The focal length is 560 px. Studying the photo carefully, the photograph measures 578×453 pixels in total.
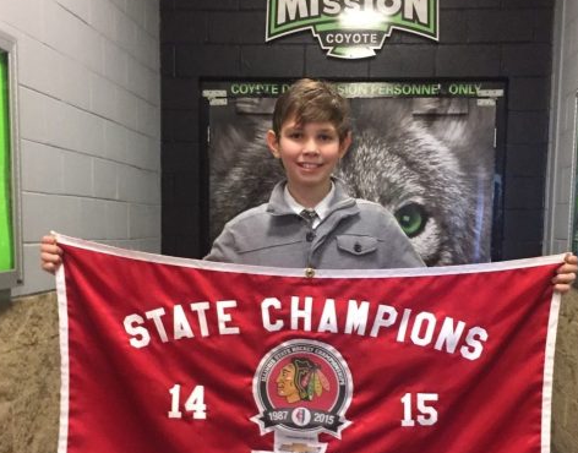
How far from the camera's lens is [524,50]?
3227mm

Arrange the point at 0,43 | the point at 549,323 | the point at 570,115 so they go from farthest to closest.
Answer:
the point at 570,115
the point at 0,43
the point at 549,323

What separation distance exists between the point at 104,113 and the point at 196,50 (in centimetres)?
91

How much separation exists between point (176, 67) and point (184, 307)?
234 cm

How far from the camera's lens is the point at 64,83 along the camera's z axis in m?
2.34

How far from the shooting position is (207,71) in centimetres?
339

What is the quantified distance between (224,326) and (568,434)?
2049 mm

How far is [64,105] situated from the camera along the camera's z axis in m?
2.34

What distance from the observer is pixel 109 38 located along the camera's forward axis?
2780 mm

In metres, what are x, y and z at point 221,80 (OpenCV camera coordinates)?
(-0.41, -0.88, 3.40)

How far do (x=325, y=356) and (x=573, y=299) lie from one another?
1.80 m

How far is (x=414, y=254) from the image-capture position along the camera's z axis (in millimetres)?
1460

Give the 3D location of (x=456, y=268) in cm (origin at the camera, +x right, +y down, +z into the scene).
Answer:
(42, 11, 138)

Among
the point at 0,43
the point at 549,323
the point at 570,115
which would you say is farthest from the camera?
the point at 570,115

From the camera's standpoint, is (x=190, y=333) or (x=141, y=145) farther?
(x=141, y=145)

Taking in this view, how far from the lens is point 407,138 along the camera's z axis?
329cm

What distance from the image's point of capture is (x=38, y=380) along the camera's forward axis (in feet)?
6.94

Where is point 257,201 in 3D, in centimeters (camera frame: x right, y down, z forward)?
(-19, -15, 339)

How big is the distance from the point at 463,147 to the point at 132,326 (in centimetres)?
244

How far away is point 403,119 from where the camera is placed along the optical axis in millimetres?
3290

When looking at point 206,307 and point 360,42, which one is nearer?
point 206,307

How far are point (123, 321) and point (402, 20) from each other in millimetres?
2543

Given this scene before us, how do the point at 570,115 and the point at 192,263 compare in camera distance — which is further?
the point at 570,115
